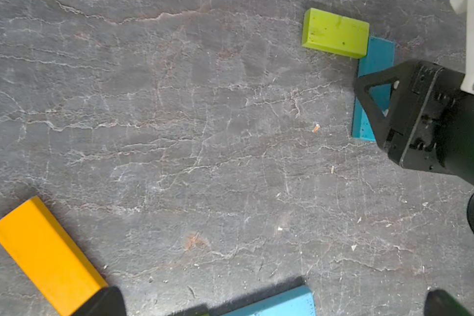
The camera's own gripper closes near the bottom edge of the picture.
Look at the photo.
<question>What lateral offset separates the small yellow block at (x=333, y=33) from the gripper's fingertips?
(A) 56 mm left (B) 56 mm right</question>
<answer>(B)</answer>
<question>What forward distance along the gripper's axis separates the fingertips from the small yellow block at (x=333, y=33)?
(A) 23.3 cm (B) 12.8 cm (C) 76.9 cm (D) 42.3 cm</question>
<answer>(A)</answer>
